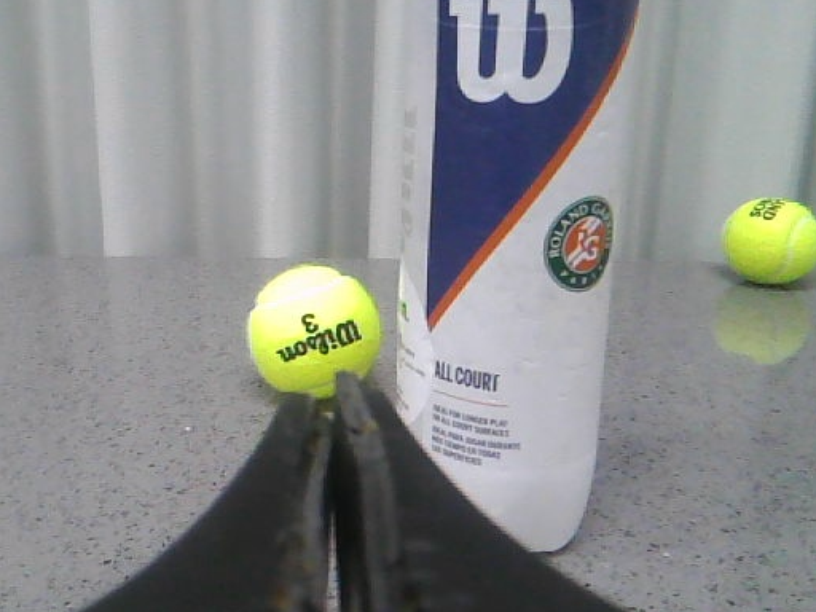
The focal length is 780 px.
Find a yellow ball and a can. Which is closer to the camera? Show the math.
Yellow ball: pixel (313, 324), depth ≈ 37.5 cm
Can: pixel (521, 5), depth ≈ 22.5 cm
Comparison: 22.5 < 37.5
Closer to the camera: can
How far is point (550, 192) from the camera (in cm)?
23.8
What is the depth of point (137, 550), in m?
0.28
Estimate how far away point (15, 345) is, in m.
0.48
